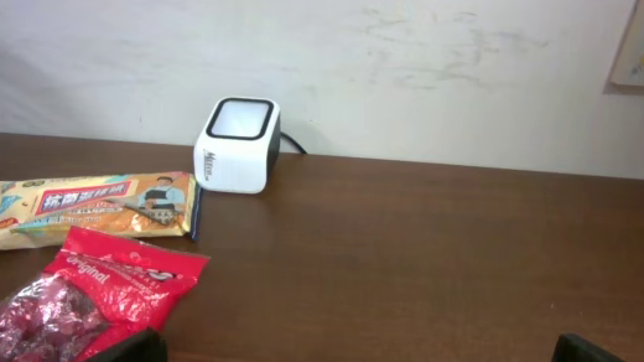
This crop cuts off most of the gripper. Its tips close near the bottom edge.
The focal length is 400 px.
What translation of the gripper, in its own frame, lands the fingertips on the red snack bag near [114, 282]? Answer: 175 mm to the left, then 98 mm down, then 164 mm forward.
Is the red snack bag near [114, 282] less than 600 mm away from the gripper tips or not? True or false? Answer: True.
